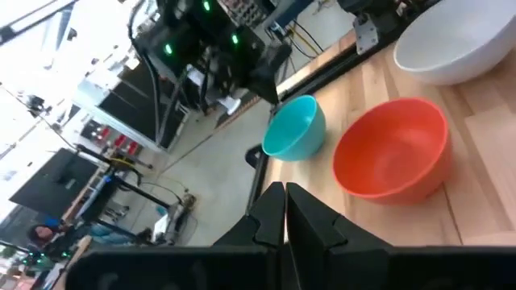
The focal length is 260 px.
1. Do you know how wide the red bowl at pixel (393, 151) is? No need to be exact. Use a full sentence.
In reality, the red bowl at pixel (393, 151) is 14 cm wide.
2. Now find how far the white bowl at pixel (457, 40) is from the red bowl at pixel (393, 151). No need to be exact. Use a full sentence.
Between the red bowl at pixel (393, 151) and the white bowl at pixel (457, 40), the distance is 21 cm.
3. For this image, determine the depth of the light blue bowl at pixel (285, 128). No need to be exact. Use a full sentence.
The light blue bowl at pixel (285, 128) lies at roughly 60 cm from the camera.
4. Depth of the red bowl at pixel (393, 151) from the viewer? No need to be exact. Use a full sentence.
From the viewpoint of this photo, the red bowl at pixel (393, 151) is 38 cm away.
